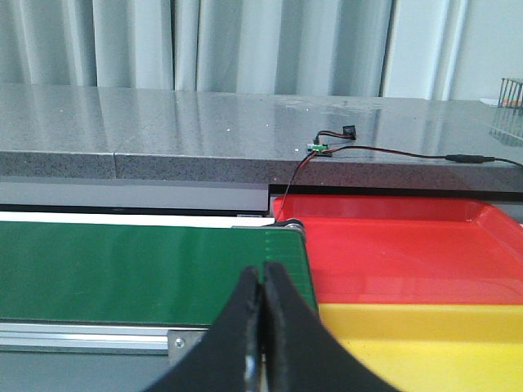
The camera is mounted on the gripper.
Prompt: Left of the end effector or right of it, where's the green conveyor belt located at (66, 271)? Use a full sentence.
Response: For alignment with the green conveyor belt located at (66, 271), the direction of travel is left.

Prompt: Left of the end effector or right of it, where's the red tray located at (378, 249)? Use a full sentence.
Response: For alignment with the red tray located at (378, 249), the direction of travel is right.

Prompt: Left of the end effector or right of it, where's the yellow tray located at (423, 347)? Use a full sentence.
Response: For alignment with the yellow tray located at (423, 347), the direction of travel is right.

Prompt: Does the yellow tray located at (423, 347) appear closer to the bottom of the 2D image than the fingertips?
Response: Yes.

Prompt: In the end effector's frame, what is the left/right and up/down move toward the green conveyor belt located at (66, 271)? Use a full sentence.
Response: To center the green conveyor belt located at (66, 271) on the tool axis, the gripper moves 0.169 meters left and 0.118 meters down.

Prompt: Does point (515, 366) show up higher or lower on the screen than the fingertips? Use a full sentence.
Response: Point (515, 366) is lower in the image.

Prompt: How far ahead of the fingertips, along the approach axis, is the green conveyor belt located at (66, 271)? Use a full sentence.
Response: The forward offset of the green conveyor belt located at (66, 271) from the gripper's fingertips along the approach axis is 0.199 meters.

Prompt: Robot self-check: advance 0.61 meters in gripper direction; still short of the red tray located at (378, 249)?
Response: No

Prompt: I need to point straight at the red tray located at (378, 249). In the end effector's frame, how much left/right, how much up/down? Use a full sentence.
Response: The alignment correction needed for the red tray located at (378, 249) in the gripper's frame is 0.150 meters right and 0.191 meters down.

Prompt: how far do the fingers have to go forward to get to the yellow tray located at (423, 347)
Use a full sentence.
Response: The fingertips would come level with the yellow tray located at (423, 347) after a forward move of 0.194 meters.

